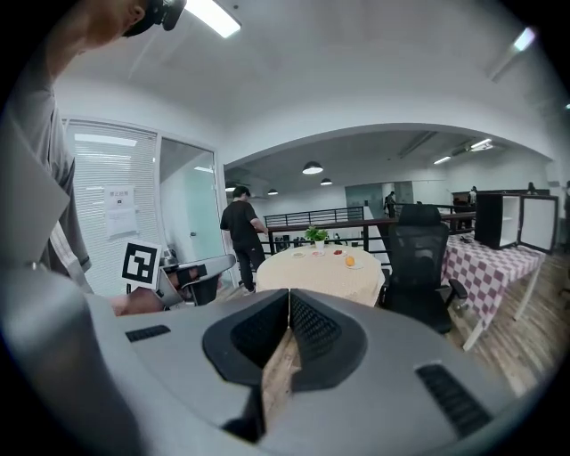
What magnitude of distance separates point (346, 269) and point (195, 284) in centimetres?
93.7

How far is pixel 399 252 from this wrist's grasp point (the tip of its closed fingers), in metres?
1.24

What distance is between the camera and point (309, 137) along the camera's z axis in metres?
1.56

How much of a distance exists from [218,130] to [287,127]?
129.1cm

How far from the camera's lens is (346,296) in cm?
62.2

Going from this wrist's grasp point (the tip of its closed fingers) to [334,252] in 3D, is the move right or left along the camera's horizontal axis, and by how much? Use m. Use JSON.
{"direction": "right", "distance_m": 0.443}

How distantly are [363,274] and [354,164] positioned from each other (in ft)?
19.60

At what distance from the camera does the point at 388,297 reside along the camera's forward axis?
879 millimetres

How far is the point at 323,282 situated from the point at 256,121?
236.3cm

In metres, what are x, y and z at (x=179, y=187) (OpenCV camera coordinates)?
(-2.330, -0.807, 2.342)

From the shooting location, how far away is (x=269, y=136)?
1.73 meters

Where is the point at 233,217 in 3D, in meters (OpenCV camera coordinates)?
(-0.731, -0.099, 1.712)

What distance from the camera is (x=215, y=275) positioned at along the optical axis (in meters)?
0.22

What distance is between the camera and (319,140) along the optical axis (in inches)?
64.24

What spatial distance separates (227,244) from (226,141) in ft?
6.01

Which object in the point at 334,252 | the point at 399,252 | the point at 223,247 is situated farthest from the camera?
the point at 223,247

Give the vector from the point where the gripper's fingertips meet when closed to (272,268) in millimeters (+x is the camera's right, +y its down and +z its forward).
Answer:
(-123, 314, 988)

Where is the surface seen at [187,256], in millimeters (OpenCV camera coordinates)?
(-2295, 704, 2582)

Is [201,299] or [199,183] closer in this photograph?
[201,299]

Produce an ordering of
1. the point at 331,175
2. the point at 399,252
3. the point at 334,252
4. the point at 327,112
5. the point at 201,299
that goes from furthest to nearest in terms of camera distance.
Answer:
the point at 331,175 → the point at 327,112 → the point at 334,252 → the point at 399,252 → the point at 201,299

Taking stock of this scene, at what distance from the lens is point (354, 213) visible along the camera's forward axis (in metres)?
6.63

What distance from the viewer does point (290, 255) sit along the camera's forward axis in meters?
1.36

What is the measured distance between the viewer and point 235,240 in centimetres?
174.2

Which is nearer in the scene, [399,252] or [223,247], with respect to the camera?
[399,252]

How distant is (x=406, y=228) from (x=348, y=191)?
6163 mm

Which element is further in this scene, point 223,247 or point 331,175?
point 331,175

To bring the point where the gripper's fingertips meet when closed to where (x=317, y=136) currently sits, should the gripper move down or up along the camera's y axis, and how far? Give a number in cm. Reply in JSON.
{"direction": "up", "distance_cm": 120.8}
